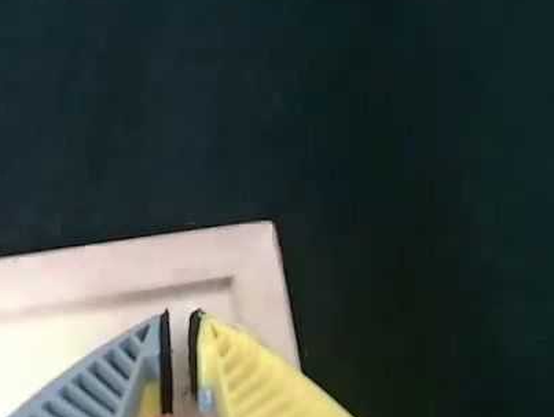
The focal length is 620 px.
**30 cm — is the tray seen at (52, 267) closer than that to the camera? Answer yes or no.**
yes

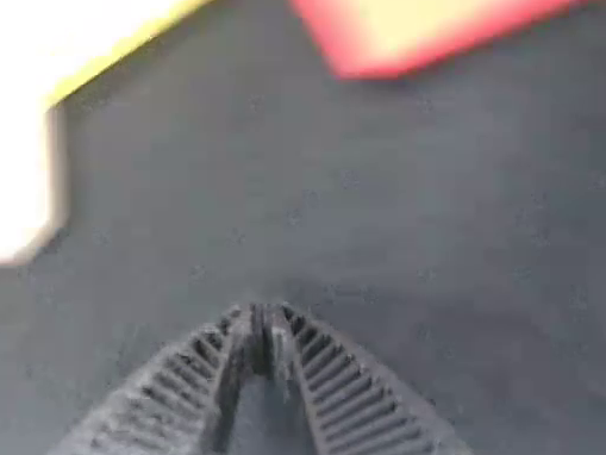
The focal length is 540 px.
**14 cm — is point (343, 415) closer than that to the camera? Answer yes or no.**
yes

